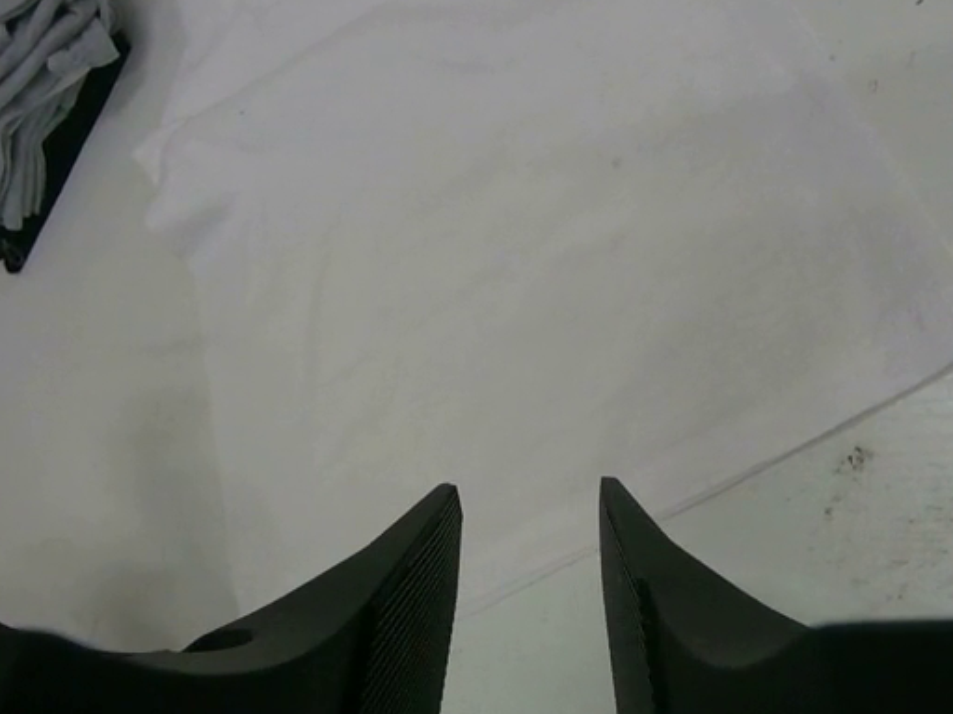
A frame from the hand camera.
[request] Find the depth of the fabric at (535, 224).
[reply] 0.306 m.
